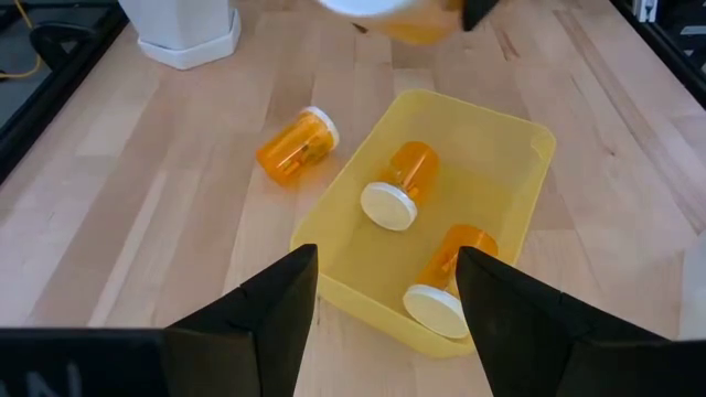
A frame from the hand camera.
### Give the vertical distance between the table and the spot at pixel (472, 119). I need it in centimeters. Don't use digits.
six centimetres

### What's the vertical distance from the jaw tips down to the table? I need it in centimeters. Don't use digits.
sixteen centimetres

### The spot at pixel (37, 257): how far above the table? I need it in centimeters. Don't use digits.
zero centimetres

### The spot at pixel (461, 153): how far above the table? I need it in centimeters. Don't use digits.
two centimetres

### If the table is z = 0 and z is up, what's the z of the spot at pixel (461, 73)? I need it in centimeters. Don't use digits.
zero centimetres

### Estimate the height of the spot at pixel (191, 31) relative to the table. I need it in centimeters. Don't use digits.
four centimetres

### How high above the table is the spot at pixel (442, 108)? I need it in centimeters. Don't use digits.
six centimetres

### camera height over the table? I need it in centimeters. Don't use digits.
twenty-six centimetres

